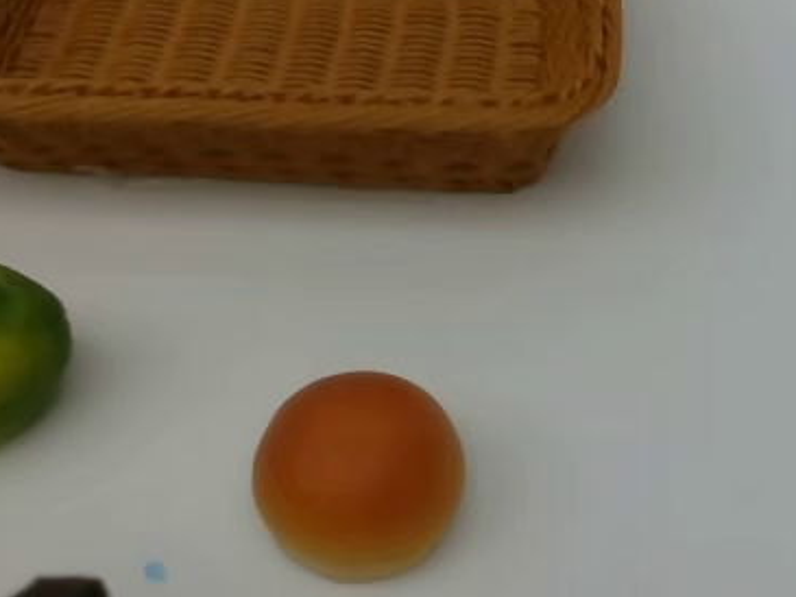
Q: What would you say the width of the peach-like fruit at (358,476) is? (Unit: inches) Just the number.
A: 2.5
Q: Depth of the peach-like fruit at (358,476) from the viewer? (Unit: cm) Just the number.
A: 38.9
